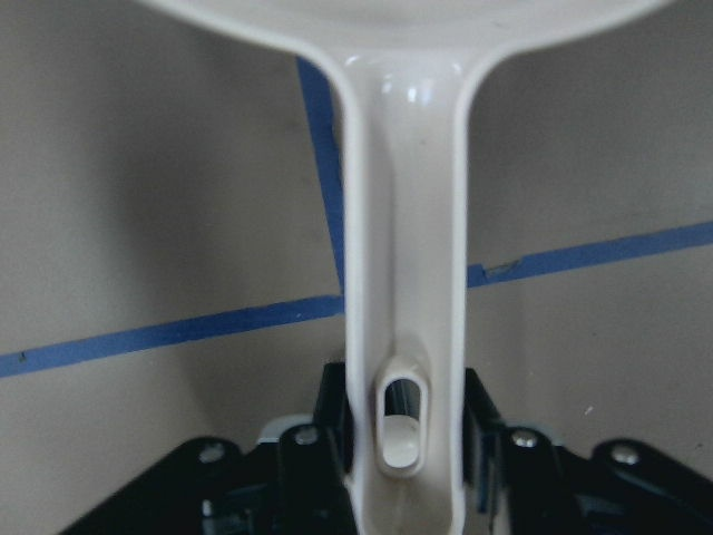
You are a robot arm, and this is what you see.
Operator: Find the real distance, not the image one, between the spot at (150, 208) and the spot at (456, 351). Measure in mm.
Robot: 129mm
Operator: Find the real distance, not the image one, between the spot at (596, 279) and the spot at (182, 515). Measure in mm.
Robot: 185mm
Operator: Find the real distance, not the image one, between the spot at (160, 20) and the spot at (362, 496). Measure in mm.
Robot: 170mm
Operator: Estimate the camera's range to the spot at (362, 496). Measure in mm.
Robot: 144mm
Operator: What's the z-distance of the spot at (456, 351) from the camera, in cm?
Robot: 14.0cm
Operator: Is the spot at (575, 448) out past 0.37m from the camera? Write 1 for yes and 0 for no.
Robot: 0
